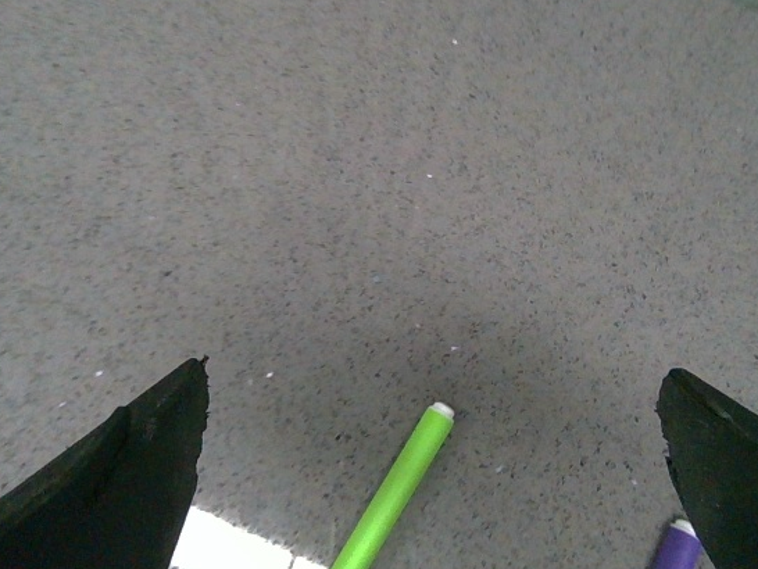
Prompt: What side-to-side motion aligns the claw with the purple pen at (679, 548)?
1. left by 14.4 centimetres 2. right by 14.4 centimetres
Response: 2.

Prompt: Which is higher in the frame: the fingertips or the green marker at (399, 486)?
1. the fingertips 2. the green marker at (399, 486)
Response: 1.

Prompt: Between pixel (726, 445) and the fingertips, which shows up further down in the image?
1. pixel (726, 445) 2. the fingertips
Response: 1.

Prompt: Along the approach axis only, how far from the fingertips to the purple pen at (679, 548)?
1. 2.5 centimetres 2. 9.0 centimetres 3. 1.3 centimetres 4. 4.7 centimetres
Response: 2.

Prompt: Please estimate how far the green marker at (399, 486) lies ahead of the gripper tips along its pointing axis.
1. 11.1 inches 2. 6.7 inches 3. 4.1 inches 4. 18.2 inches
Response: 3.

